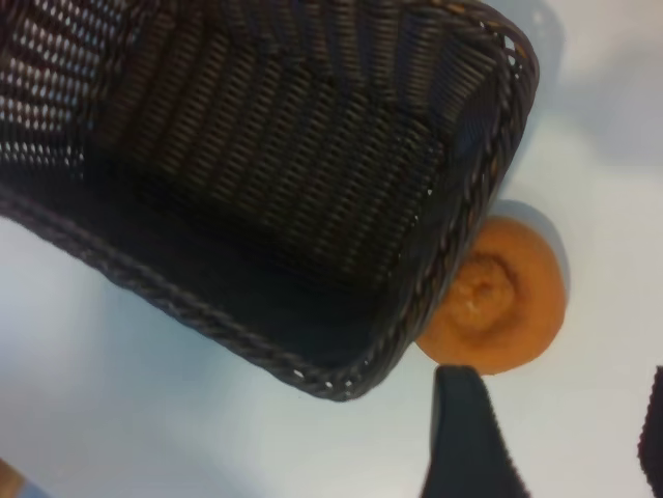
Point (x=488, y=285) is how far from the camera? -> around 12.0 inches
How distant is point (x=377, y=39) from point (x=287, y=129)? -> around 3.8 inches
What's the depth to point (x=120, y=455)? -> around 15.7 inches
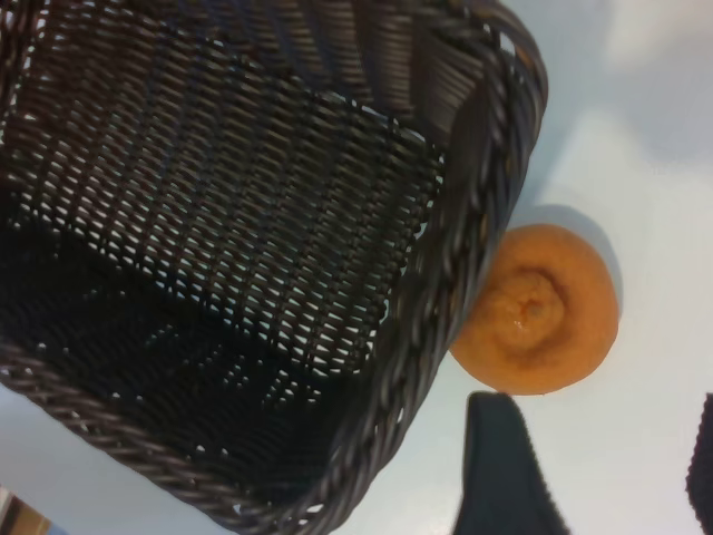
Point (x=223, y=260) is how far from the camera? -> around 14.4 inches
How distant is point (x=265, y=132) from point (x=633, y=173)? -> around 9.0 inches
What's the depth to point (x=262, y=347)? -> around 14.0 inches
